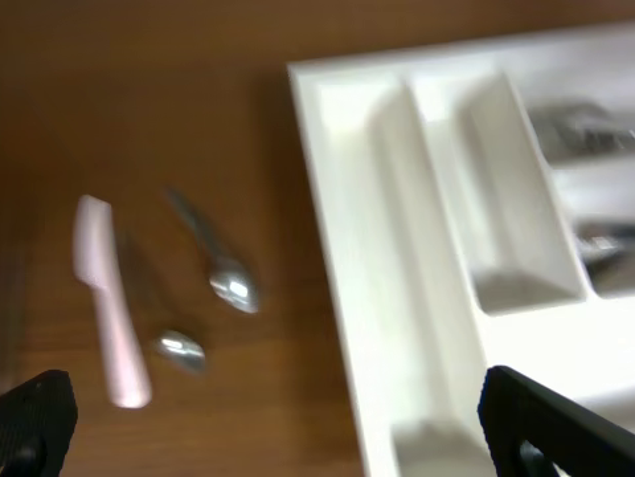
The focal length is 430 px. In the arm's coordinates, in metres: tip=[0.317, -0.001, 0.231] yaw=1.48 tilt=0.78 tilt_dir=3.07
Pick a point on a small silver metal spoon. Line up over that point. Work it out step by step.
Small silver metal spoon: at (230, 278)
Where the gripper would land: (283, 387)
Error right in the picture ≈ -0.043 m
Error up in the picture ≈ 0.082 m
Picture right, in the arm's axes = (cos(yaw), sin(yaw)) = (cos(1.48), sin(1.48)) = (0.091, 0.996)
Picture up, in the arm's axes = (-sin(yaw), cos(yaw)) = (-0.996, 0.091)
Move = error right × picture right + error up × picture up = -0.043 × (0.091, 0.996) + 0.082 × (-0.996, 0.091) = (-0.086, -0.035) m
New position = tip + move = (0.317, -0.001) + (-0.086, -0.035) = (0.231, -0.036) m
Distance to move = √((-0.086)² + (-0.035)²) = 0.093 m
Lined up before moving (within 0.02 m)? 0.093 ≥ 0.02, so no
